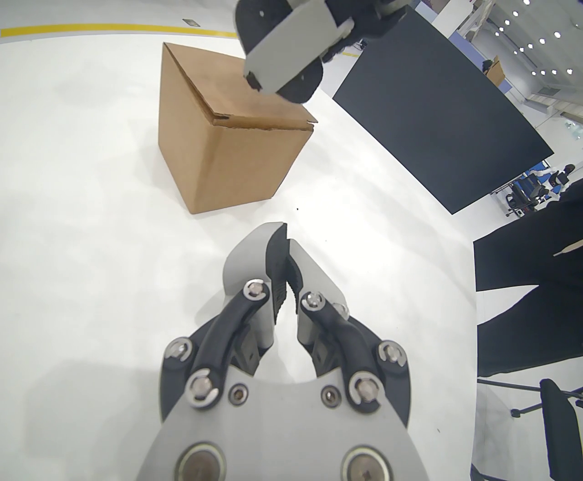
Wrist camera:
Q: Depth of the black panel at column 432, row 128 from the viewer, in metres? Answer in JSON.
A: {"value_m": 0.806}
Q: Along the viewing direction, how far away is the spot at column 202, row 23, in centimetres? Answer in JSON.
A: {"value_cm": 193.7}
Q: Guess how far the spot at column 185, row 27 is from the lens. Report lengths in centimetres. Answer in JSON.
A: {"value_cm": 174.0}
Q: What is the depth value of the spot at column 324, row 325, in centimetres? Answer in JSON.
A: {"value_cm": 7.4}
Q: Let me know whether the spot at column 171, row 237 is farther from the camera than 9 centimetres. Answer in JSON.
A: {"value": true}
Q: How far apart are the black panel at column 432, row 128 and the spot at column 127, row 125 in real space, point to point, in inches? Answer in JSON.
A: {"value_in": 39.4}
